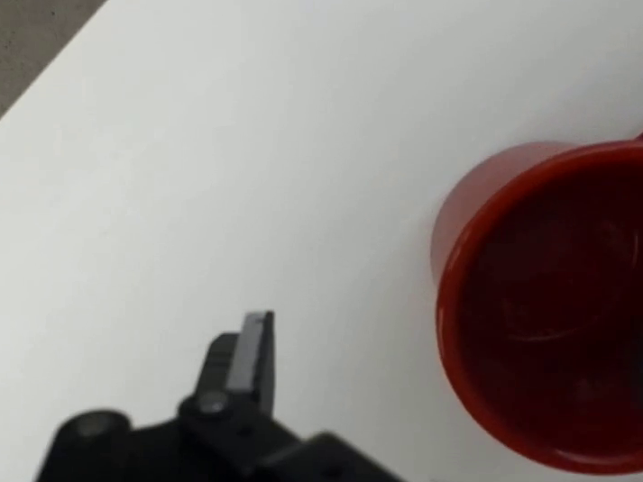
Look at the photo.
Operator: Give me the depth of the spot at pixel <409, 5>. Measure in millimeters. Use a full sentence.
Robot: From the viewpoint of this photo, the spot at pixel <409, 5> is 235mm away.
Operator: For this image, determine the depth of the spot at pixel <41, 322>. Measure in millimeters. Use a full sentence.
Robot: In this image, the depth of the spot at pixel <41, 322> is roughly 271mm.
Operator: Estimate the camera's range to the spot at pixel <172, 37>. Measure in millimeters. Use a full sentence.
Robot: The estimated depth of the spot at pixel <172, 37> from the camera is 242mm.
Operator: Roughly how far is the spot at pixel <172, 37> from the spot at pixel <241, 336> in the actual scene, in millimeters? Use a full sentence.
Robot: The vector from the spot at pixel <172, 37> to the spot at pixel <241, 336> has a length of 141mm.
